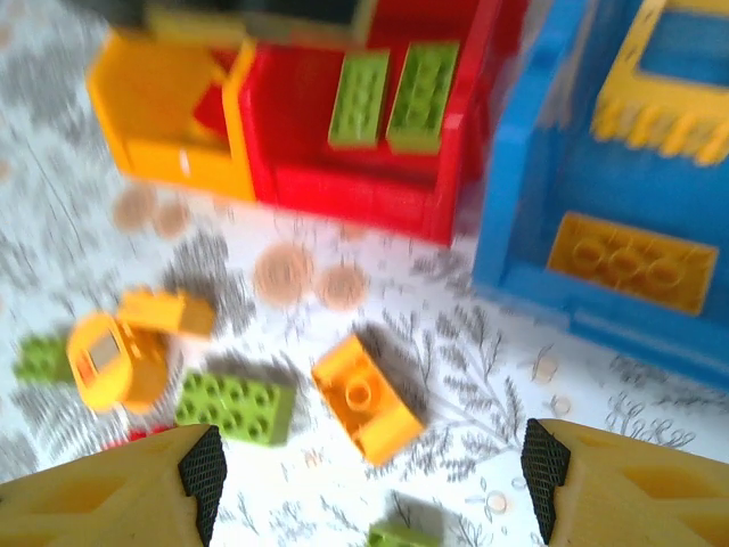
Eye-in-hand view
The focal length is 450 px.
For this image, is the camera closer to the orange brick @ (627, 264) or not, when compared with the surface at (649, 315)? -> No
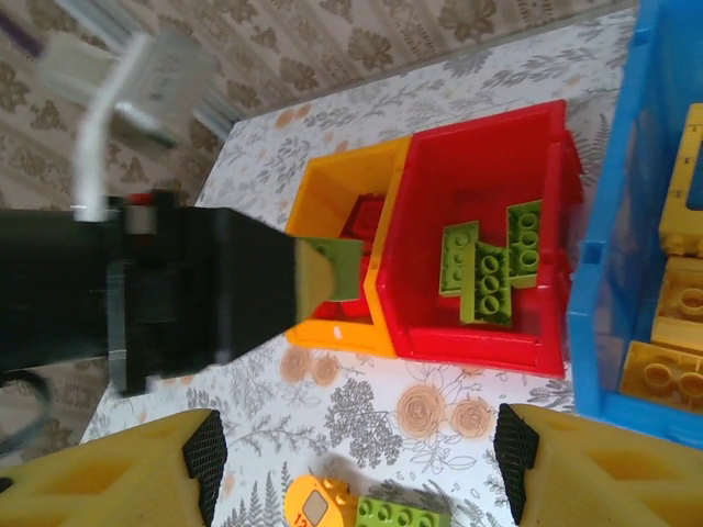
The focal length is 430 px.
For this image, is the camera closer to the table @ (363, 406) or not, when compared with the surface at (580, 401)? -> No
